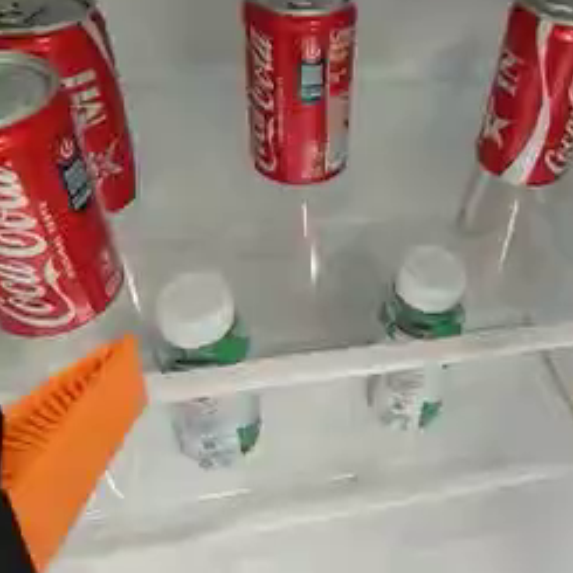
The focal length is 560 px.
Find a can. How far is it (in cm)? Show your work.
Pixel: (298, 78)
Edge pixels: (246, 79), (354, 79)
Span in pixels = 354 - 246 = 108 px
True span ≈ 5.4 cm
Depth = focal length · true span / span in pixels = 560 · 5.4 / 108 = 28.0 cm
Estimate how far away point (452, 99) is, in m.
0.467
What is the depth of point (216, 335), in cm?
29.3
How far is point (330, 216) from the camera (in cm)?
53.2
